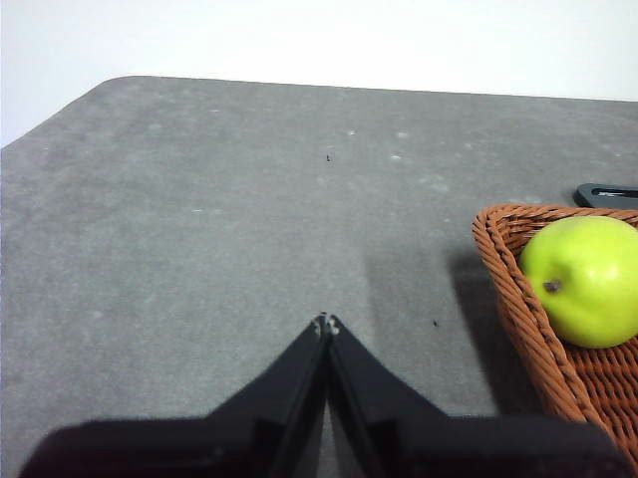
<question>Which would the camera see as farther away: the surface at (198, 99) or the surface at (196, 234)?</question>
<answer>the surface at (198, 99)</answer>
<question>Estimate how far from the lens the surface at (369, 348) is.</question>
<answer>around 27.4cm</answer>
<question>What's the camera depth reading for the surface at (44, 268)?</question>
<answer>around 32.0cm</answer>
<question>the depth at the surface at (39, 195)?</question>
<answer>around 40.1cm</answer>
<question>In three-dimensional space, how far apart are the surface at (39, 195) and the surface at (196, 234)?</question>
<answer>around 15.7cm</answer>
<question>What distance separates the surface at (482, 312) from the camera?</question>
<answer>around 30.6cm</answer>
<question>Depth estimate for the surface at (600, 124), please.</question>
<answer>around 63.7cm</answer>
